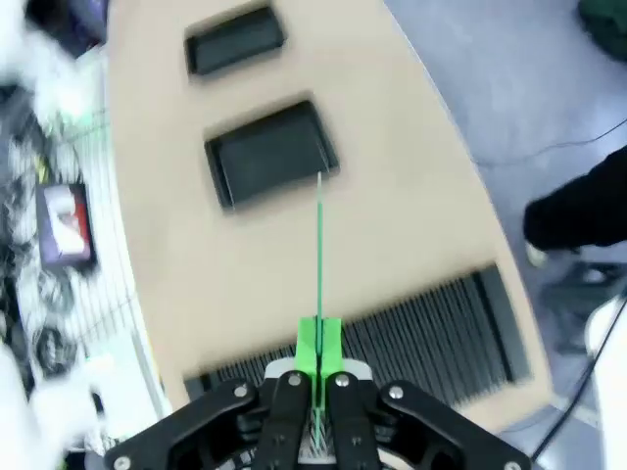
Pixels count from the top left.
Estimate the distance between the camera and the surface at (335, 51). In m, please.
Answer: 0.565
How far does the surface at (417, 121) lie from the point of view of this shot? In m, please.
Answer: 0.529
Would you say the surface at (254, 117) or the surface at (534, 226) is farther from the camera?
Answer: surface at (534, 226)
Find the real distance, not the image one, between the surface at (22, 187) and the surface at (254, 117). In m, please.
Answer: 0.818
